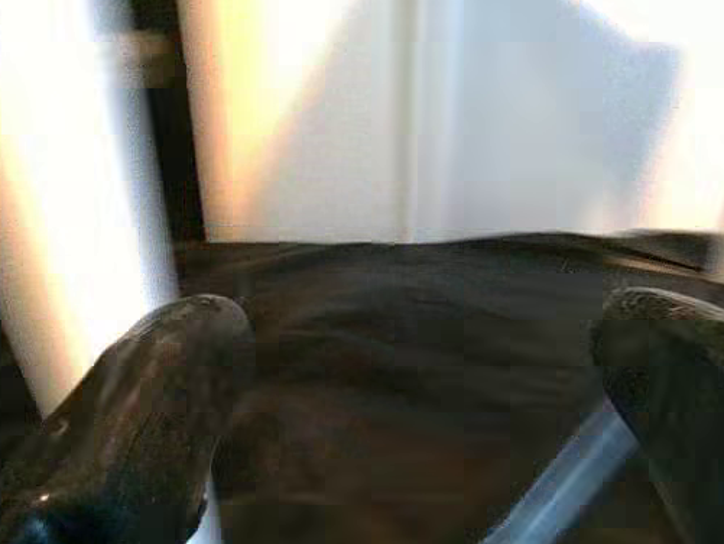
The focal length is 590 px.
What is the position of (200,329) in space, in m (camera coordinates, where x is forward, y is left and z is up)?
(0.082, 0.022, -0.008)

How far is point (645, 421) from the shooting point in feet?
0.28

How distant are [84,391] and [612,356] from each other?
0.253 feet

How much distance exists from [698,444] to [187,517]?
0.212ft

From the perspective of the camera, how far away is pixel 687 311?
8.0 centimetres

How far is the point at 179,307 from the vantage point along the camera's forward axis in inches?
3.39

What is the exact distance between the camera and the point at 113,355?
0.07 metres

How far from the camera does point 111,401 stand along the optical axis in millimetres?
66

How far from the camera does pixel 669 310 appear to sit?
0.08 m

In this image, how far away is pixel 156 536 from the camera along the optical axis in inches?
2.61

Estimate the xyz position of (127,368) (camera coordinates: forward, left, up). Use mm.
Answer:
(71, 28, -12)

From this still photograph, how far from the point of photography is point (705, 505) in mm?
69

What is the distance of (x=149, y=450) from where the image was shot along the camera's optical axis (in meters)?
0.07

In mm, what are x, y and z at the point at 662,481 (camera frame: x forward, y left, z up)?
(79, -42, -29)
